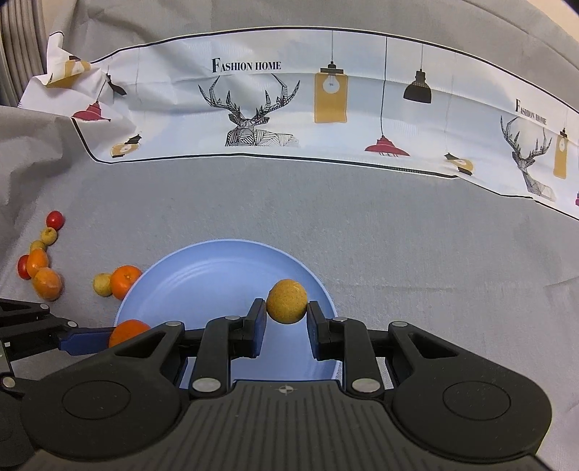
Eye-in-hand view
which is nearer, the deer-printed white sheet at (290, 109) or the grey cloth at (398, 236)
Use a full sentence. Between the deer-printed white sheet at (290, 109) and the grey cloth at (398, 236), the one closer to the camera is the grey cloth.
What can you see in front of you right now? My black gripper is holding a small round brownish fruit over a pale blue dish, with more small red, orange and yellowish fruits lying on a grey cloth and a printed white strip behind them.
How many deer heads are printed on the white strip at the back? There are two deer heads printed on it.
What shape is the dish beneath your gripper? The dish is round.
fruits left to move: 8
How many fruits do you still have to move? I still have 8 fruits to move.
